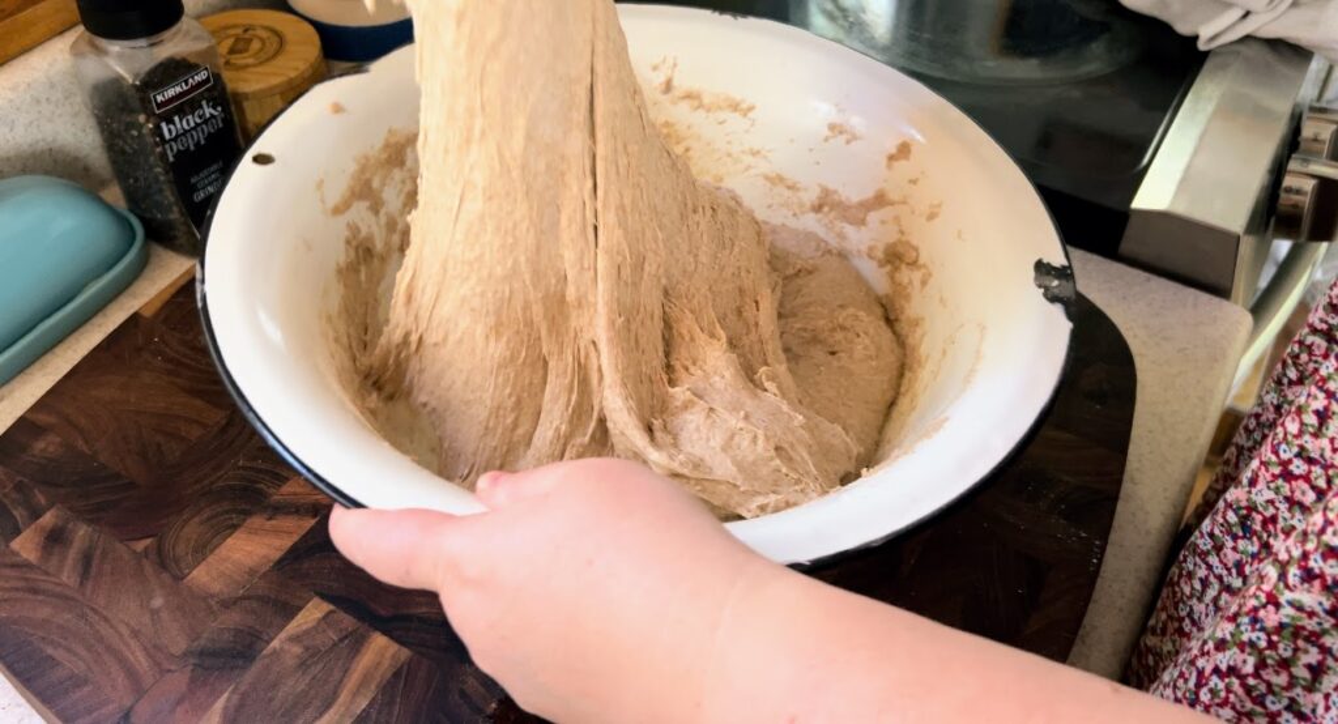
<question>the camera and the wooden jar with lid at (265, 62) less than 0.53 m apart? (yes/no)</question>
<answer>no</answer>
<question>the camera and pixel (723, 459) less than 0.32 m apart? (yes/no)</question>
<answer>no</answer>
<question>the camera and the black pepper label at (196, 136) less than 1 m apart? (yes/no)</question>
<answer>yes</answer>
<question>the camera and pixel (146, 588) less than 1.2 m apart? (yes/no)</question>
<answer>yes</answer>
